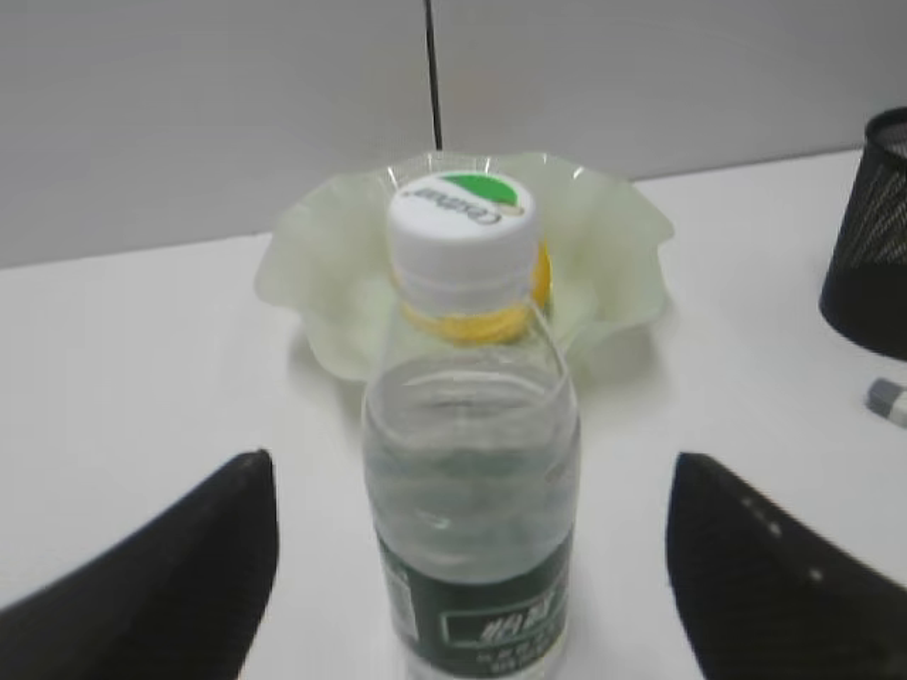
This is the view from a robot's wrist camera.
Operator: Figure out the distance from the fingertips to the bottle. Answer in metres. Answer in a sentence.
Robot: The bottle lies roughly 0.038 meters from the fingertips.
